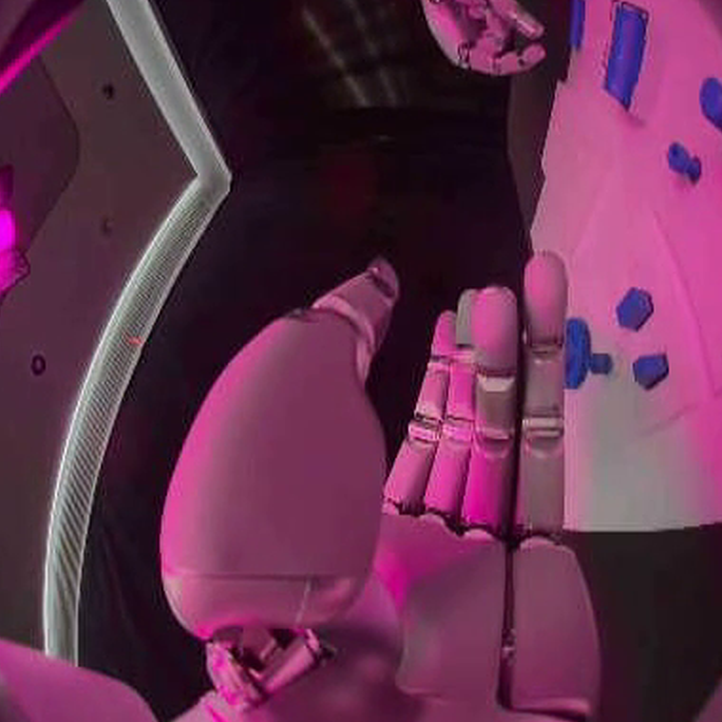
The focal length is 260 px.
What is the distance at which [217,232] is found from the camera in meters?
1.200

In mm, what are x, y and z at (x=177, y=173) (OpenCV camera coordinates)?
(-1058, -858, 1103)

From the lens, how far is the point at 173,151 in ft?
3.451

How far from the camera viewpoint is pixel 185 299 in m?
1.089

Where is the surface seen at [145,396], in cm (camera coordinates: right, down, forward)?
(-102.6, 13.4, 96.2)

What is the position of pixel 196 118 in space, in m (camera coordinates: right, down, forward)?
(-1.010, -1.181, 1.107)

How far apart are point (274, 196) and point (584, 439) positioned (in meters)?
1.346

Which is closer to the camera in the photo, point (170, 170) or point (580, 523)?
point (580, 523)

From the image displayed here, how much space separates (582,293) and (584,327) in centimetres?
3.2

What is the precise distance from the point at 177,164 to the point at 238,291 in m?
0.888

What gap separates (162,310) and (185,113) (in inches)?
38.23

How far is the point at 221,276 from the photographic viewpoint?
104.3cm

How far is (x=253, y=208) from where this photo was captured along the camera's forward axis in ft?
3.802

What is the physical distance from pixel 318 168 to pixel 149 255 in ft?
3.192

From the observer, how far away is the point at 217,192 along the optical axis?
1.320 metres

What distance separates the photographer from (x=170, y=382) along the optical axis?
3.074 ft

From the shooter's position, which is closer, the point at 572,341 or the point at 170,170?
the point at 572,341

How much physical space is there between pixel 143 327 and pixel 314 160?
3.727 ft

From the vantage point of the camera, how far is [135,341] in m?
1.029

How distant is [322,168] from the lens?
1.086 meters
